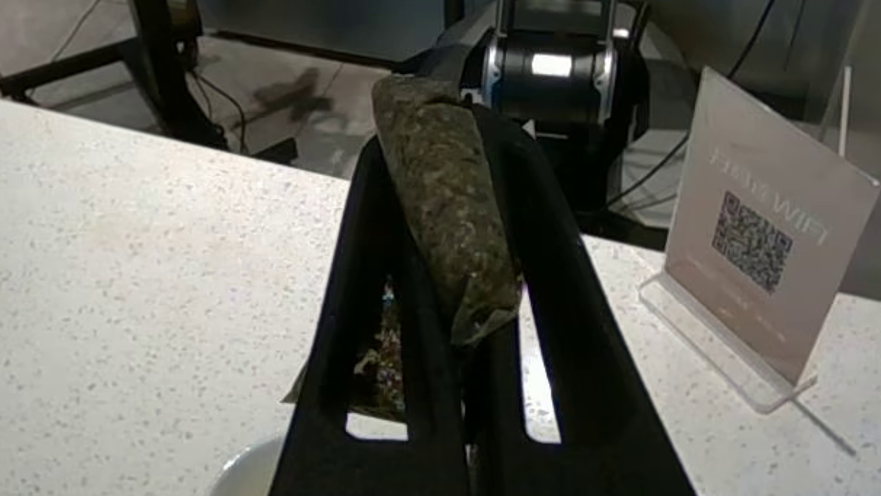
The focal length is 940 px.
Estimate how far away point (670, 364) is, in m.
0.510
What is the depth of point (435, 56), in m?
1.644
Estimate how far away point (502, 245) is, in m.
0.102
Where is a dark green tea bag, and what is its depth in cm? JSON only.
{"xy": [445, 220], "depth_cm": 10.3}
